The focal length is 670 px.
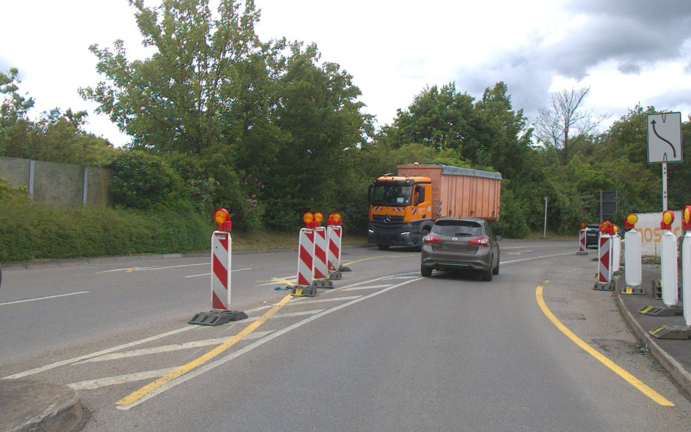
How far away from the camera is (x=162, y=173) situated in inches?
858

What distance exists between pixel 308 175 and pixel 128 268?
623 inches

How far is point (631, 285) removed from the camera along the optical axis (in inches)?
535

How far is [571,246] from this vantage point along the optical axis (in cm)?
3953

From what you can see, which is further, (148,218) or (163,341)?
(148,218)

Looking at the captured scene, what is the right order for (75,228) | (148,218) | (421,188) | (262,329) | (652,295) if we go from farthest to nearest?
(421,188) → (148,218) → (75,228) → (652,295) → (262,329)

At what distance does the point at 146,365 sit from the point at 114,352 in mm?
746

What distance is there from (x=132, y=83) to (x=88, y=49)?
6.70 feet

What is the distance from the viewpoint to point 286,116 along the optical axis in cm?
3092

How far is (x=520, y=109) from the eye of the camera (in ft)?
168

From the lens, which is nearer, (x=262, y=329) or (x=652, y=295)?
(x=262, y=329)

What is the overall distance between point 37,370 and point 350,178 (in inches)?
1117

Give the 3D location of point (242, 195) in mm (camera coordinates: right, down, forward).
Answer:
(-4198, -802, 27504)

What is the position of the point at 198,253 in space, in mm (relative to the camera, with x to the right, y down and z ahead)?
(-4784, 1162, 21941)

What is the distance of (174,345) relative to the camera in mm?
7270

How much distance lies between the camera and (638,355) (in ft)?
25.0

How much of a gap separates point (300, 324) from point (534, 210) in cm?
4471

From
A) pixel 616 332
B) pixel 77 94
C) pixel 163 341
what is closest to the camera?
pixel 163 341

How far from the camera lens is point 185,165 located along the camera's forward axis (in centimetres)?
2476

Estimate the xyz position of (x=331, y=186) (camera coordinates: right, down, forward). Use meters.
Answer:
(-0.75, -1.46, 35.33)

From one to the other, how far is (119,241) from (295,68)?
14158 millimetres

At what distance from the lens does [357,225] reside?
35757 mm

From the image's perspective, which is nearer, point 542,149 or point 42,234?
point 42,234
